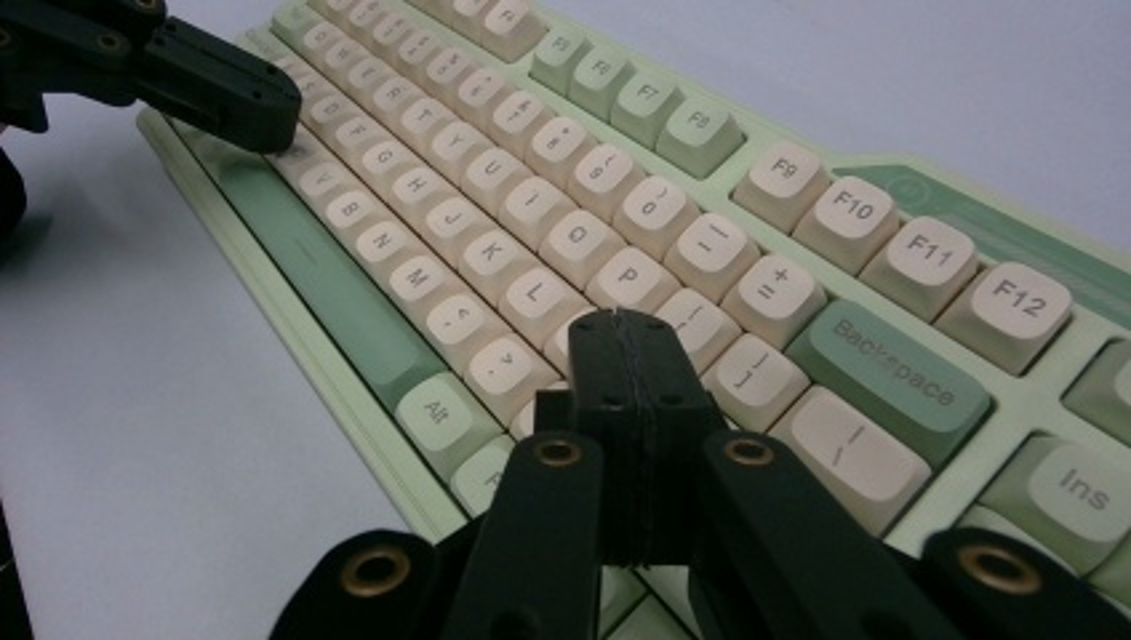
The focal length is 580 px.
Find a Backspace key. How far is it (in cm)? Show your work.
Position in the image: (892, 382)
Edge pixels: (865, 410), (915, 341)
Apparent size = √((915 − 865)² + (410 − 341)²) = 85 px
Actual size ≈ 1.8 cm
Distance = focal length × actual size / apparent size = 580 × 1.8 / 85 = 12.3 cm
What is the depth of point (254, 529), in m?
0.158
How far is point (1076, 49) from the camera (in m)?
0.198
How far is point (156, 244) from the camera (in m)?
0.226
